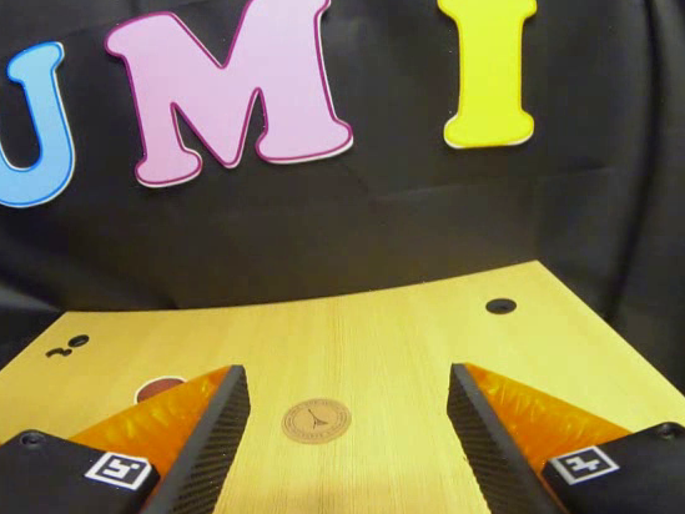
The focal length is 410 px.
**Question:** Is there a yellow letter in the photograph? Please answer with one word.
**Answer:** Yes

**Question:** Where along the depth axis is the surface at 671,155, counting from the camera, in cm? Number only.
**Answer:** 54.3

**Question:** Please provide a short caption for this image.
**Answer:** Gripper above a wooden tabletop with colourful letters behind

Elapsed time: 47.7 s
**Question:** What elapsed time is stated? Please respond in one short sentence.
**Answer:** The stated elapsed time is 47.7 s.

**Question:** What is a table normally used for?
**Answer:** A table is normally used for supporting objects on a flat, raised surface.

